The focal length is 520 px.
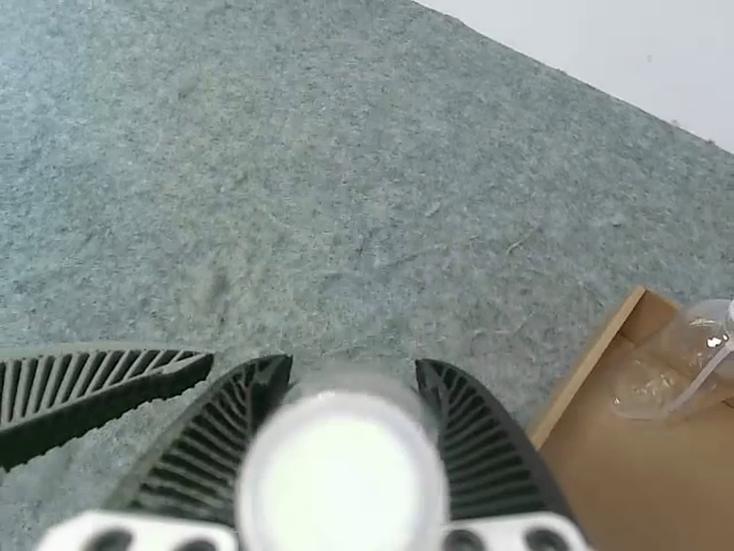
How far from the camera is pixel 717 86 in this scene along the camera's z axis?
441 mm

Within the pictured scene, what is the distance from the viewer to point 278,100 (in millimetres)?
465

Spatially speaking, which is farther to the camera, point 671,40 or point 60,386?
point 671,40

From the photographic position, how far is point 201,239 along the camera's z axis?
39.2 cm

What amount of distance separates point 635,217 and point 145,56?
1.516 ft

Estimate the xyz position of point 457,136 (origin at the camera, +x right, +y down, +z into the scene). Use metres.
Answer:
(0.069, -0.122, 0.446)

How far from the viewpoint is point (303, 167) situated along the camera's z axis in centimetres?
42.8

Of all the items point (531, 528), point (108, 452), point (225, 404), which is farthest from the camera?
point (108, 452)

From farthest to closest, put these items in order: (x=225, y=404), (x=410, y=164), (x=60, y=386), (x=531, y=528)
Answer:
1. (x=410, y=164)
2. (x=60, y=386)
3. (x=225, y=404)
4. (x=531, y=528)

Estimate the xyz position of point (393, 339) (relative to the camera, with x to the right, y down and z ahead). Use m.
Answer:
(0.012, 0.042, 0.352)

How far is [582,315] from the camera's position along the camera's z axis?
0.371 m

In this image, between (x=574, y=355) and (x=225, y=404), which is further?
(x=574, y=355)

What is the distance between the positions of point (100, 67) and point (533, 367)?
0.470 metres

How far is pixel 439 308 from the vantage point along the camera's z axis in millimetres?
363

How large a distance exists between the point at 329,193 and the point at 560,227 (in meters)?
0.183

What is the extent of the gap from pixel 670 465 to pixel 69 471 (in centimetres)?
37.1

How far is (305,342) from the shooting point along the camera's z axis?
35.6 cm

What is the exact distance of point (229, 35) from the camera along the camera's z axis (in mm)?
506

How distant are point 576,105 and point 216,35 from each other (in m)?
0.347

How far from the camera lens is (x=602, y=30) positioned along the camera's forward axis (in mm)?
461

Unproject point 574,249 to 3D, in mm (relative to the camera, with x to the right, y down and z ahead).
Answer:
(150, -21, 394)

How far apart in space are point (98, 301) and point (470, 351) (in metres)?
0.264

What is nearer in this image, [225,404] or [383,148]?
[225,404]
